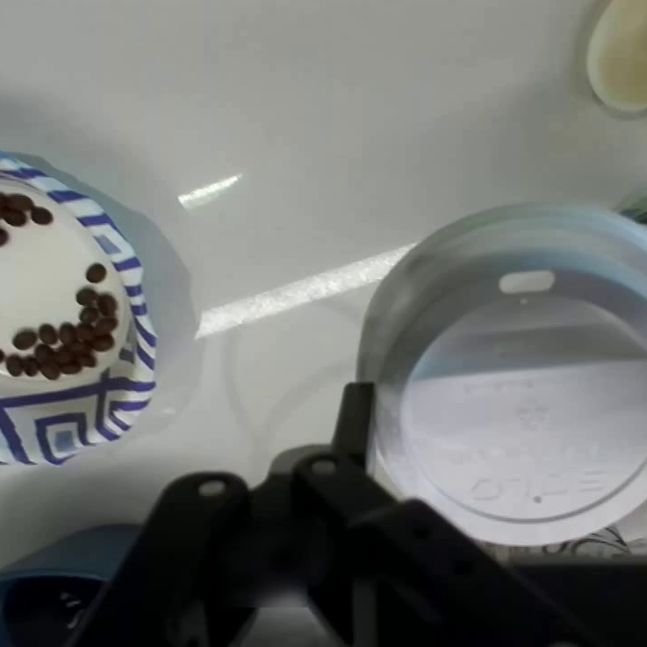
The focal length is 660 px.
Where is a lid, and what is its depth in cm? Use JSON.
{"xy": [531, 358], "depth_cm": 14.5}
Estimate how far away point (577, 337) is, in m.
0.143
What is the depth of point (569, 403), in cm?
14.9
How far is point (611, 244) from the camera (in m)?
0.145
